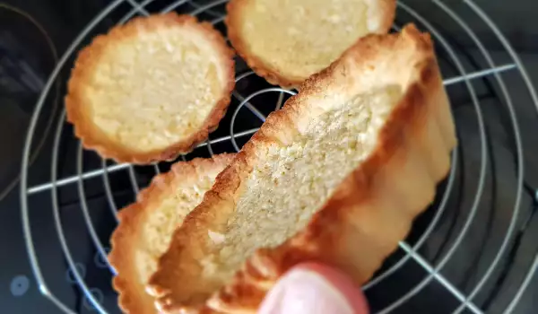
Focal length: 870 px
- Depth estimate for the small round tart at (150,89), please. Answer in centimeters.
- 50.2 centimeters
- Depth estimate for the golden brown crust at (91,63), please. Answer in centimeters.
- 51.0 centimeters
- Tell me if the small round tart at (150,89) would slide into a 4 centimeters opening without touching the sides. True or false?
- false
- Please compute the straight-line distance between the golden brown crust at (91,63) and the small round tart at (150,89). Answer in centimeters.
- 4.0 centimeters
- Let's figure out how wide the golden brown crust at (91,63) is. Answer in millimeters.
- 99 millimeters
